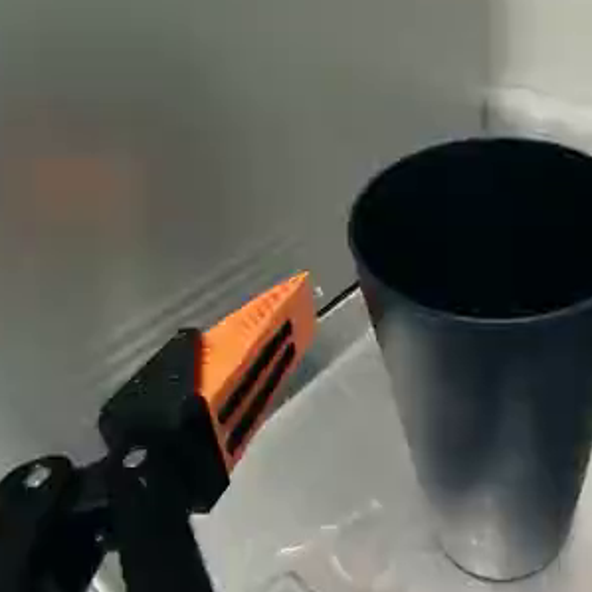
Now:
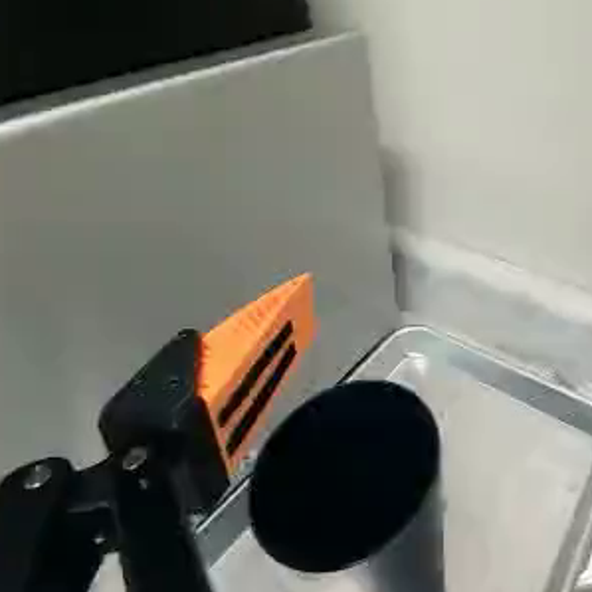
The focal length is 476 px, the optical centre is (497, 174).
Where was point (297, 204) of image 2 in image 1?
out of view
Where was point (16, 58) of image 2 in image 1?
out of view
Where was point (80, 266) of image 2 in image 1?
out of view
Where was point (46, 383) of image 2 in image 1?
[56, 73]
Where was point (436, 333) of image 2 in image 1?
hidden
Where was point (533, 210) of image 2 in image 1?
out of view
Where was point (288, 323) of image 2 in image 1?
on the gripper
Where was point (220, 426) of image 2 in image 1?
on the gripper
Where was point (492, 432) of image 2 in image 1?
out of view
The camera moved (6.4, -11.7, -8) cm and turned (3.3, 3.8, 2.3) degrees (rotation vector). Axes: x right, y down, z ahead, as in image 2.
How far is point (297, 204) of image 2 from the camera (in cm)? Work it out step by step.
Match in image 1: out of view, so can't triangulate
Depth ≈ 32.9 cm
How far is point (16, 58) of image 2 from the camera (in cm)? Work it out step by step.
Match in image 1: out of view, so can't triangulate
Depth ≈ 20.6 cm
